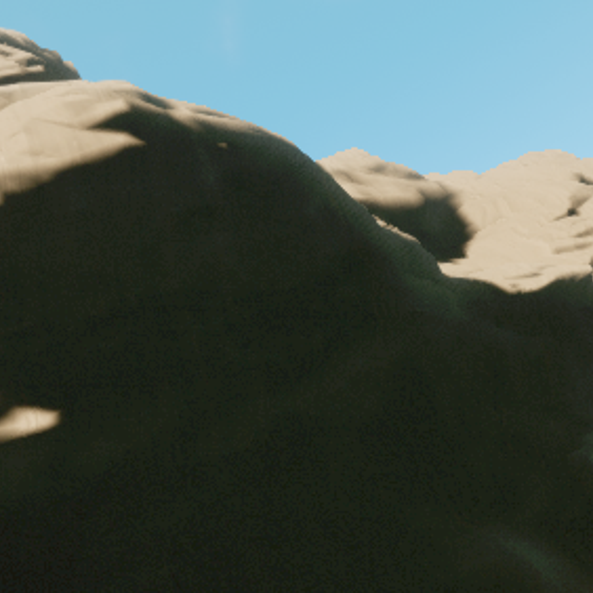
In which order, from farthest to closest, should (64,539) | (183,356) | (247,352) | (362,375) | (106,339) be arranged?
(362,375)
(247,352)
(183,356)
(106,339)
(64,539)

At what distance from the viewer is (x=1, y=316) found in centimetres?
2511

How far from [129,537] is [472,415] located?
2046 centimetres

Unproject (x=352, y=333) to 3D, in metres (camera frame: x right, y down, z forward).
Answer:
(2.72, 1.87, 34.02)

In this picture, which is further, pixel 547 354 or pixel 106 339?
pixel 547 354

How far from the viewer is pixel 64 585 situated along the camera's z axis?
72.1ft

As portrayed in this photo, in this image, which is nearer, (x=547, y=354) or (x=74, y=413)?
(x=74, y=413)

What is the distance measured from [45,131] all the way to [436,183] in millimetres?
54057

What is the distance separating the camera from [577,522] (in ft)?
111

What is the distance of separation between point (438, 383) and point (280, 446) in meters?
11.9

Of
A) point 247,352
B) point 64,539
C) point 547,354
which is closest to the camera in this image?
point 64,539

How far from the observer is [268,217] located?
1400 inches

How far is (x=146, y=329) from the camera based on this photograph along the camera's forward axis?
91.3ft

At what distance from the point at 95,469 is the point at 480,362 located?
24848 millimetres

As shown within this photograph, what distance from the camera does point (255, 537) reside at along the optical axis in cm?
2574

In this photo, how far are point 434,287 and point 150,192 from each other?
58.5 feet

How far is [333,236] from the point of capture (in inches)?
1512

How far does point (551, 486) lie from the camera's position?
3671 cm

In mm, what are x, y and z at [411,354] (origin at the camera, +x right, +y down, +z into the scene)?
(6287, 3239, 37888)

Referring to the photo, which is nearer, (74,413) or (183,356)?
(74,413)

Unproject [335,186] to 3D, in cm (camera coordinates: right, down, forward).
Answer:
(228, -673, 4147)

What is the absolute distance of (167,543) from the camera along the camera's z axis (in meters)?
24.1

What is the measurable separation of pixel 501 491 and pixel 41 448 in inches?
888
